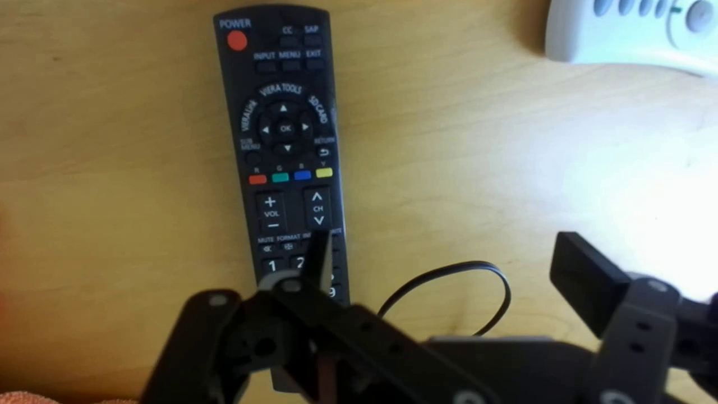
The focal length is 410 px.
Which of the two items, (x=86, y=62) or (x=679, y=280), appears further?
(x=679, y=280)

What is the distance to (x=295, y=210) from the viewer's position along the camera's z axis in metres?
0.204

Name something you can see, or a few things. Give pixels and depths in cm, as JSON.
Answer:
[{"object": "black remote", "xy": [289, 161], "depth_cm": 19.6}]

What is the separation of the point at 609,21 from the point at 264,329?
0.673 feet

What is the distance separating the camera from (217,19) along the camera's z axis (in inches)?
6.77

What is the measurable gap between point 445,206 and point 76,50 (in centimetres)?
20.5

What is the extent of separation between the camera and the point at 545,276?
10.97 inches

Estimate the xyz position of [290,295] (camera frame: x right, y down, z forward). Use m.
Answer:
(-0.019, 0.025, 0.110)

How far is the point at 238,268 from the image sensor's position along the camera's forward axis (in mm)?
239

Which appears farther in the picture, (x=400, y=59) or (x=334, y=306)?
(x=400, y=59)

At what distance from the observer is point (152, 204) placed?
0.219 meters

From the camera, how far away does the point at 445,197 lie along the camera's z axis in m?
0.247

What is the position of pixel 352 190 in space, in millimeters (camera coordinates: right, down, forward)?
(-5, -8, 235)

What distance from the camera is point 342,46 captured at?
0.687ft

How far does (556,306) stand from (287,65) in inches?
9.48

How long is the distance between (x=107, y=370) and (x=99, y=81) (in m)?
0.167

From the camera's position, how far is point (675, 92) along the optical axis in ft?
0.820

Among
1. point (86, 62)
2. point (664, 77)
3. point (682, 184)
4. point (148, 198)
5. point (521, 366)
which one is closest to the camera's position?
point (521, 366)
